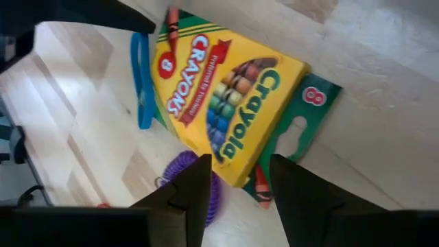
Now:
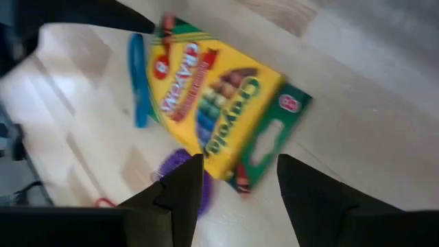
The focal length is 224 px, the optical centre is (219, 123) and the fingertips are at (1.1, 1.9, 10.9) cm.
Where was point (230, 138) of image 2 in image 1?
[247, 139]
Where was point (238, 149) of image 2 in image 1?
[256, 151]
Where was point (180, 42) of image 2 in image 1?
[187, 36]
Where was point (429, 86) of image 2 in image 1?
out of view
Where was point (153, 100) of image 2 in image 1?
[159, 101]
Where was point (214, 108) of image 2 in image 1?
[227, 106]
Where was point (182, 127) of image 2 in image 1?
[192, 129]
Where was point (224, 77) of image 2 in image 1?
[237, 70]
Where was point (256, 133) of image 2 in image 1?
[277, 132]
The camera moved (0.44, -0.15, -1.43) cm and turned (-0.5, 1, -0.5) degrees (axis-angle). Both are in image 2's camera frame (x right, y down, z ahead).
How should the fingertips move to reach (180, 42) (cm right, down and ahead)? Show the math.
Match in image 1: (187, 36)
Lens distortion: small
With the camera's turn undone = (187, 36) rotated by (0.5, -1, 0.5) degrees = (184, 33)
Parallax in y = 33 − 42 = -9 px, too small to triangulate
Depth by eye ≈ 14.6 cm
Right of the camera = (x − centre x) × depth / focal length = (180 − 219) × 14.6 / 224 = -2.5 cm
Down from the camera = (y − centre y) × depth / focal length = (42 − 123) × 14.6 / 224 = -5.3 cm
Offset = (right, down, depth) − fingertips = (-2.5, -5.3, 14.6) − (1.1, 1.9, 10.9) = (-3.6, -7.2, 3.7) cm
Between the fingers? no
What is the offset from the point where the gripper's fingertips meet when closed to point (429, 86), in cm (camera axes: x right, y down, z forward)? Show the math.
Match in image 1: out of view, so can't triangulate
Depth by eye ≈ 9.0 cm
Right of the camera = (x − centre x) × depth / focal length = (429 − 219) × 9.0 / 224 = 8.4 cm
Down from the camera = (y − centre y) × depth / focal length = (86 − 123) × 9.0 / 224 = -1.5 cm
Offset = (right, down, depth) − fingertips = (8.4, -1.5, 9.0) − (1.1, 1.9, 10.9) = (7.3, -3.4, -1.9) cm
Between the fingers? no
